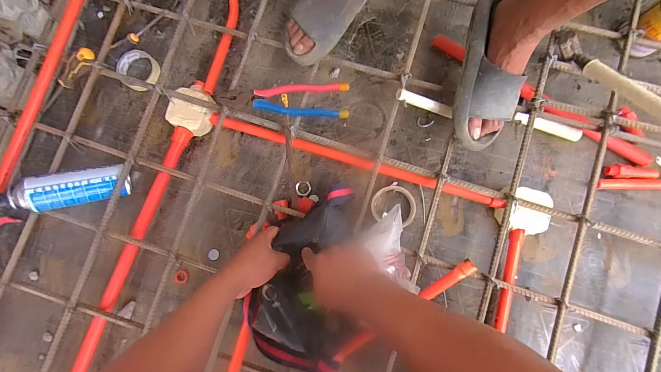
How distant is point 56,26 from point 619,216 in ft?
4.27

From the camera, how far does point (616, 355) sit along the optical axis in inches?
24.06

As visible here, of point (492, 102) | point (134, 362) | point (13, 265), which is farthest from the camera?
point (13, 265)

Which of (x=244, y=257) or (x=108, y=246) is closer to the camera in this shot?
(x=244, y=257)

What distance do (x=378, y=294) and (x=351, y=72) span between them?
0.50m

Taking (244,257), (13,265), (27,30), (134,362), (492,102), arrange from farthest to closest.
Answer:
(27,30)
(13,265)
(492,102)
(244,257)
(134,362)

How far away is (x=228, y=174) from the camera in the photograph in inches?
26.60

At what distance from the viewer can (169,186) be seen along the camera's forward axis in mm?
677

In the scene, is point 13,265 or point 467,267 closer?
point 467,267

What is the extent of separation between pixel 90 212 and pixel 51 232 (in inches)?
3.79

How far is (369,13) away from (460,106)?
0.33m

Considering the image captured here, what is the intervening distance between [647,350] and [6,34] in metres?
1.43

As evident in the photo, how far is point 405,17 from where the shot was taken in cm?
69.6

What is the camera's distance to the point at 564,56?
0.61 m

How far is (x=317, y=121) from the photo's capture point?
684mm

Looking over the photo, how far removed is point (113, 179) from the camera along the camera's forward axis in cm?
62.2

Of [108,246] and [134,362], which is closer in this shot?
[134,362]

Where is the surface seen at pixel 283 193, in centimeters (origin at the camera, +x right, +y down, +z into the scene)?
(-10.3, 1.6, 67.0)

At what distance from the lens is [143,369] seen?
0.980 ft

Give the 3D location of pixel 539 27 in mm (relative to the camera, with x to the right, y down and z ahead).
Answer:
(314, -238, 461)

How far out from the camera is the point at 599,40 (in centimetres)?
67.0

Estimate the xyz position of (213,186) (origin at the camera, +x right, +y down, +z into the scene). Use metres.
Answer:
(-0.234, 0.002, 0.614)

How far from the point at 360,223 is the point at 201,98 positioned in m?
0.42
